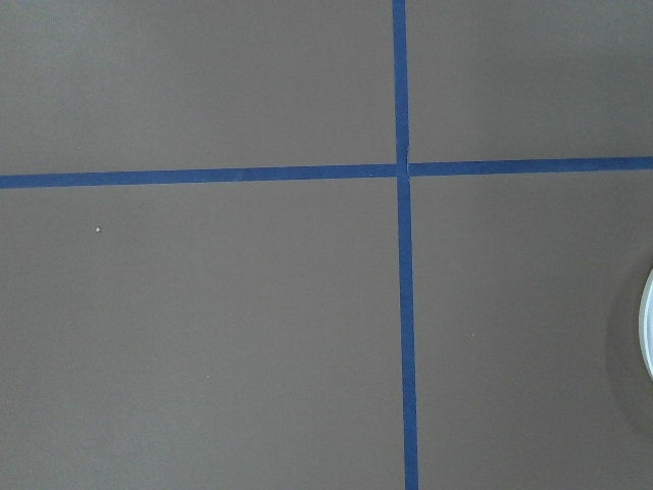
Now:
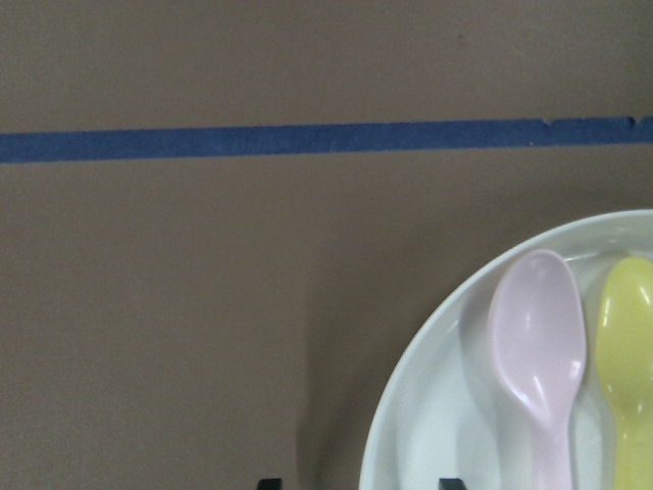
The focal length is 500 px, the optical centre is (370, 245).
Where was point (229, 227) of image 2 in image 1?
[587, 204]
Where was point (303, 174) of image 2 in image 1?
[620, 180]
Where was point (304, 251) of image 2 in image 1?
[620, 216]
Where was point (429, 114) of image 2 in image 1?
out of view
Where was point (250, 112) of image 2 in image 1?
[596, 151]
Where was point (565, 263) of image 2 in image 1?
out of view
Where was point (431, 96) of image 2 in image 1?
out of view
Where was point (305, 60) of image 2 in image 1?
[620, 127]
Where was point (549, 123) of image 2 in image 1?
out of view
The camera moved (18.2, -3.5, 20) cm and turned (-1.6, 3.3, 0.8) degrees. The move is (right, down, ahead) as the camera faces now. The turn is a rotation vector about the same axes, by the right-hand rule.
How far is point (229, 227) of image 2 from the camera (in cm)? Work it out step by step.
In image 1: (587, 204)
Lens distortion: small
With the camera's turn undone = (587, 204) rotated by (1.6, -3.3, -0.8) degrees = (553, 188)
Parallax in x = 553 - 229 = 324 px
Pixels from centre = 553 - 370 = 183 px
Depth = (focal length * move right - pixels from centre * move ahead) / parallax = (500 * 18.2 - 183 * 20) / 324 = (9100 - 3660) / 324 = 5440 / 324 = 16.8 cm
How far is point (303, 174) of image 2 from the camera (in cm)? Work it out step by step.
In image 1: (620, 180)
Lens distortion: small
With the camera's turn undone = (620, 180) rotated by (1.6, -3.3, -0.8) degrees = (585, 164)
Parallax in x = 585 - 303 = 282 px
Pixels from centre = 585 - 370 = 215 px
Depth = (focal length * move right - pixels from centre * move ahead) / parallax = (500 * 18.2 - 215 * 20) / 282 = (9100 - 4300) / 282 = 4800 / 282 = 17.0 cm
